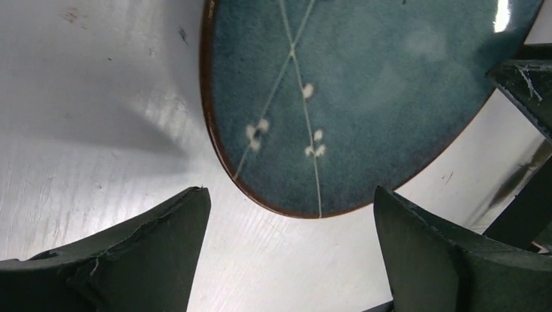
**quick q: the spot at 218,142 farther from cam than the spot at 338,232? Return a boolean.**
false

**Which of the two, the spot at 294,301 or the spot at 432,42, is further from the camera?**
the spot at 294,301

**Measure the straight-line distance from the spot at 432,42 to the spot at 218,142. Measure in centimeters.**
14.4 cm

